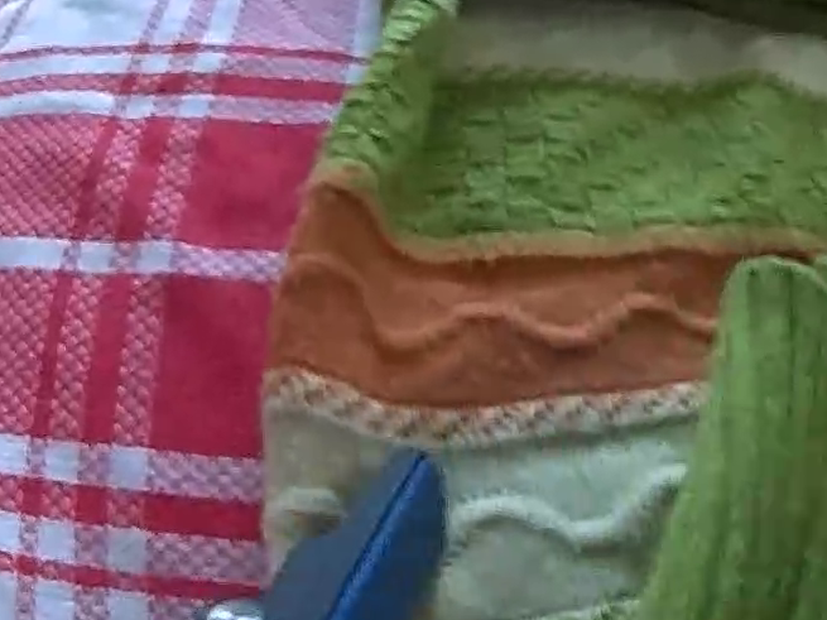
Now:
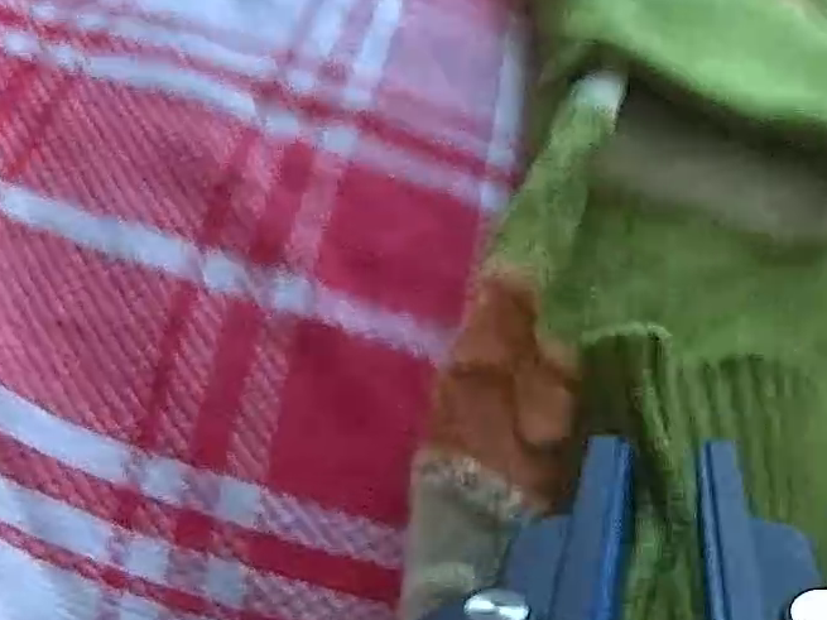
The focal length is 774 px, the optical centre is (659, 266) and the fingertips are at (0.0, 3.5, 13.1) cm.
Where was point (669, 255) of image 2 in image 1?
[553, 126]
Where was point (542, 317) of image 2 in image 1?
[383, 213]
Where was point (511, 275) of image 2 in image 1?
[335, 175]
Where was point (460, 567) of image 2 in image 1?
[315, 492]
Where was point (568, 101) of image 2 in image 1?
out of view
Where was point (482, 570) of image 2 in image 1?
[342, 493]
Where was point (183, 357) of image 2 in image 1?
[66, 343]
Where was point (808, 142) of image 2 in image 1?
out of view
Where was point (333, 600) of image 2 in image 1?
[230, 548]
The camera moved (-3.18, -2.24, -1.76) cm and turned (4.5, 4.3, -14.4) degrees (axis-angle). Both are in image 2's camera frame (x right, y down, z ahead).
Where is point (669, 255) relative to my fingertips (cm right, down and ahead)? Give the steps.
Same point in image 1: (553, 126)
Lens distortion: small
Without the rotation = (553, 126) rotated by (-4.5, -4.3, 14.4) degrees = (526, 157)
Parallax in x = 526 − 669 = -143 px
Pixels from centre = 526 − 659 = -133 px
Depth = (focal length × move right − pixels from centre × move ahead) / parallax = (774 × (-3.18) − (-133) × (-1.76)) / (-143) = (-2461.32 − 234.08) / (-143) = -2695.4 / (-143) = 18.8 cm
Right of the camera = (x − centre x) × depth / focal length = (669 − 659) × 18.8 / 774 = 0.2 cm
Down from the camera = (y − centre y) × depth / focal length = (255 − 266) × 18.8 / 774 = -0.3 cm
Offset = (right, down, depth) − fingertips = (0.2, -0.3, 18.8) − (0.0, 3.5, 13.1) = (0.2, -3.8, 5.7) cm
Is that point where the fingertips would close? no
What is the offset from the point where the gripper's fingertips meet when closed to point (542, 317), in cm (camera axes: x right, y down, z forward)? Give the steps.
Same point in image 1: (383, 213)
Lens distortion: small
Without the rotation = (383, 213) rotated by (-4.5, -4.3, 14.4) degrees = (333, 197)
Parallax in x = 333 − 542 = -209 px
Pixels from centre = 333 − 659 = -326 px
Depth = (focal length × move right − pixels from centre × move ahead) / parallax = (774 × (-3.18) − (-326) × (-1.76)) / (-209) = (-2461.32 − 573.76) / (-209) = -3035.08 / (-209) = 14.5 cm
Right of the camera = (x − centre x) × depth / focal length = (542 − 659) × 14.5 / 774 = -2.2 cm
Down from the camera = (y − centre y) × depth / focal length = (317 − 266) × 14.5 / 774 = 1.0 cm
Offset = (right, down, depth) − fingertips = (-2.2, 1.0, 14.5) − (0.0, 3.5, 13.1) = (-2.2, -2.5, 1.4) cm
Is that point where the fingertips would close? no
